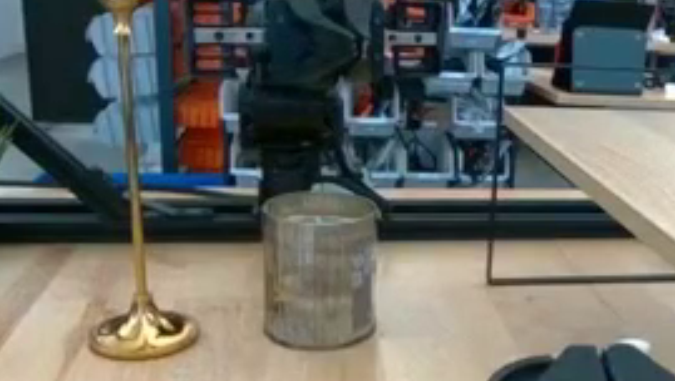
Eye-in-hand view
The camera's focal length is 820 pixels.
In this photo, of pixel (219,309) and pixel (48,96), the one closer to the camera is pixel (219,309).
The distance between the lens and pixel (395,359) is 0.54 metres.
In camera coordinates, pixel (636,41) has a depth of 2.43 metres.
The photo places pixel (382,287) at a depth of 0.66 metres.
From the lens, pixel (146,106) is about 2.99 metres away.
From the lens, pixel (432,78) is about 2.47 metres away.
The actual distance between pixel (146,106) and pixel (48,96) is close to 1.17 metres.
